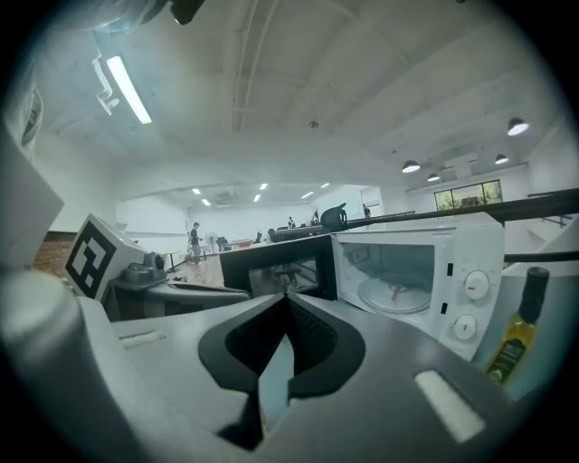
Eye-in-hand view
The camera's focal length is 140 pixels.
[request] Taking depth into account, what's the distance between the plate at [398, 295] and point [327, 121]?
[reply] roughly 3.24m
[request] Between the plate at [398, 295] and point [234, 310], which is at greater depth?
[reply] the plate at [398, 295]
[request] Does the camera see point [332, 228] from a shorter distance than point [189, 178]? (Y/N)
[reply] Y
